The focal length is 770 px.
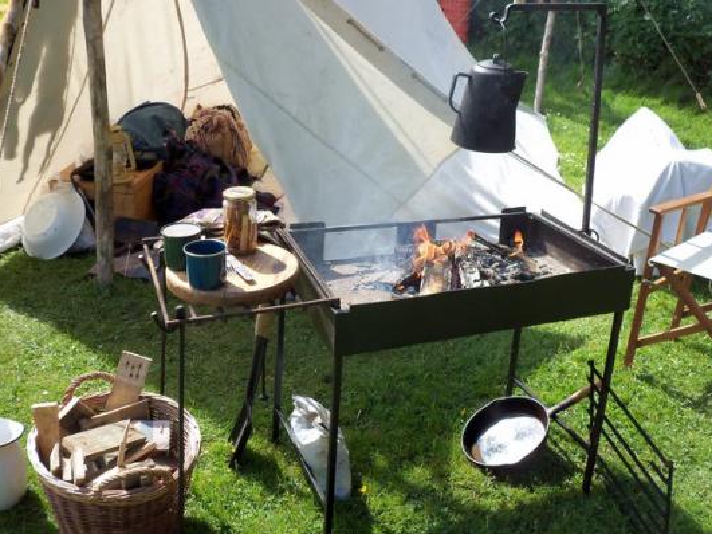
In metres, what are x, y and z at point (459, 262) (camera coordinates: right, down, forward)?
(0.38, -0.02, 2.86)

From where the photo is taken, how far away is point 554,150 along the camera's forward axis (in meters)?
6.10

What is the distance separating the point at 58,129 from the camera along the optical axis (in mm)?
4745

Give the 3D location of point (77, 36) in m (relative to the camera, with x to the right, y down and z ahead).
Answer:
(-1.62, -1.34, 4.49)

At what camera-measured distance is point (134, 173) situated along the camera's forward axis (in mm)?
4973

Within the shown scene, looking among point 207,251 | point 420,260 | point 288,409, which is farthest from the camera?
point 288,409

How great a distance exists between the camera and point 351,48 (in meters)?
4.16

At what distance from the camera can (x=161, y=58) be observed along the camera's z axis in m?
5.62

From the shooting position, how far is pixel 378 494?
2993mm

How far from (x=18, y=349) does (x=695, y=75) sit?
7.45 meters

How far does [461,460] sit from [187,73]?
3.90m

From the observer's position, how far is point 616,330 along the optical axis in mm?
2796

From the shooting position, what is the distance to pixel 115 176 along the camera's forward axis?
4878mm

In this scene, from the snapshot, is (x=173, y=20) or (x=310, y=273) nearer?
(x=310, y=273)

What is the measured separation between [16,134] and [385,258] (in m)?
2.72

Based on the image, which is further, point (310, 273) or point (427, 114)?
point (427, 114)

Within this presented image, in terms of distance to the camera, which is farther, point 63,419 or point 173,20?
point 173,20

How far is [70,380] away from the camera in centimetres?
357

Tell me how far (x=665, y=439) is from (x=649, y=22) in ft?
20.7

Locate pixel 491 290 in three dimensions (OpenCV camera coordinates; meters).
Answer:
(0.44, 0.08, 2.52)

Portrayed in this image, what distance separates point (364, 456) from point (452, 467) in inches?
14.5

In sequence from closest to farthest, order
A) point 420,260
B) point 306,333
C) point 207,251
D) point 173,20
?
point 207,251, point 420,260, point 306,333, point 173,20

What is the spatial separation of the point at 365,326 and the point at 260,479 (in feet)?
3.33
